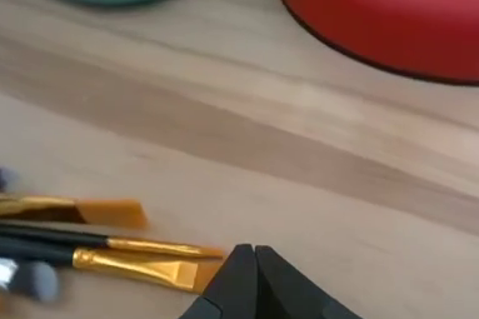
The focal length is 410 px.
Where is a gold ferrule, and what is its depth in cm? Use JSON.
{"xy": [165, 273], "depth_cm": 10.6}
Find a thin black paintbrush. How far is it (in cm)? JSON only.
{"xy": [35, 233], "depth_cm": 11.5}
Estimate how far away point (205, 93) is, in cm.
14.6
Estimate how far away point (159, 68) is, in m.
0.15
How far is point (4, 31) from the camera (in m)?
0.18
